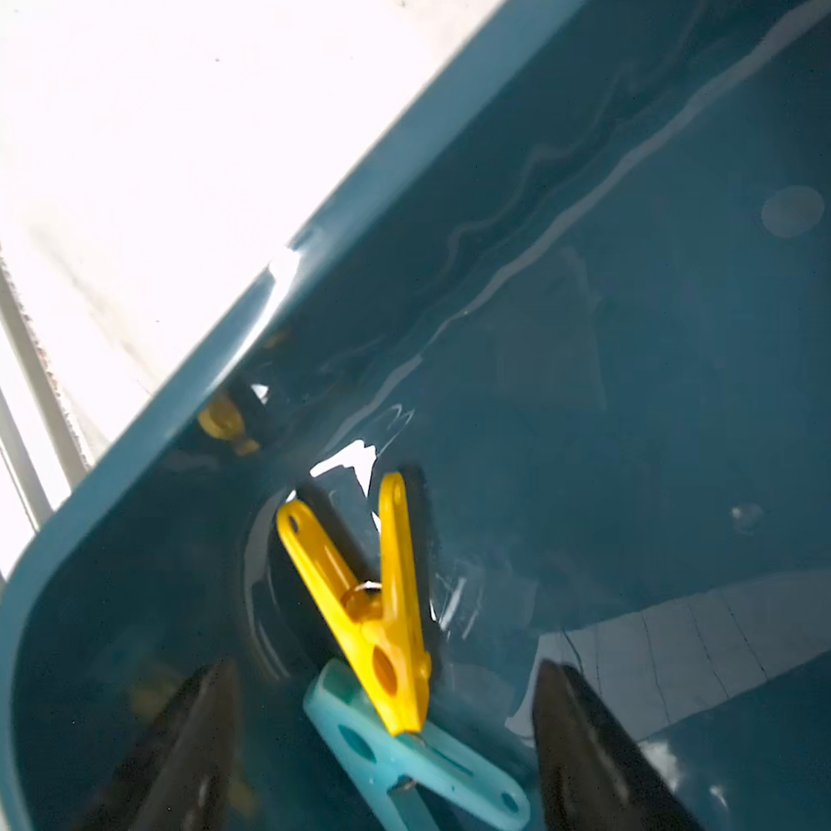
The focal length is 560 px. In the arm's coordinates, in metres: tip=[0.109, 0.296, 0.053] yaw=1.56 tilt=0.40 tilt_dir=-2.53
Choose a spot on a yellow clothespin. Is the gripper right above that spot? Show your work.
Yellow clothespin: at (368, 615)
Spot straight below the gripper: (430, 583)
Offset right in the picture ≈ -0.013 m
Offset up in the picture ≈ -0.006 m
Picture right, in the arm's axes = (cos(yaw), sin(yaw)) = (cos(1.56), sin(1.56)) = (0.011, 1.000)
Picture up, in the arm's axes = (-sin(yaw), cos(yaw)) = (-1.000, 0.011)
Move = offset right × picture right + offset up × picture up = -0.013 × (0.011, 1.000) + (-0.006) × (-1.000, 0.011) = (0.006, -0.013) m
Target = tip + move = (0.109, 0.296) + (0.006, -0.013) = (0.115, 0.283) m
Length of the move = √(0.006² + (-0.013)²) = 0.014 m
Lined up (within 0.02 m)? 0.014 < 0.02, so yes
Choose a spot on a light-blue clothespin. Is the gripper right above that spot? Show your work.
Light-blue clothespin: at (412, 762)
Spot straight below the gripper: (430, 583)
Offset right in the picture ≈ -0.002 m
Offset up in the picture ≈ -0.037 m
Picture right, in the arm's axes = (cos(yaw), sin(yaw)) = (cos(1.56), sin(1.56)) = (0.011, 1.000)
Picture up, in the arm's axes = (-sin(yaw), cos(yaw)) = (-1.000, 0.011)
Move = offset right × picture right + offset up × picture up = -0.002 × (0.011, 1.000) + (-0.037) × (-1.000, 0.011) = (0.037, -0.002) m
Target = tip + move = (0.109, 0.296) + (0.037, -0.002) = (0.146, 0.294) m
Length of the move = √(0.037² + (-0.002)²) = 0.037 m
Lined up (within 0.02 m)? 0.037 ≥ 0.02, so no
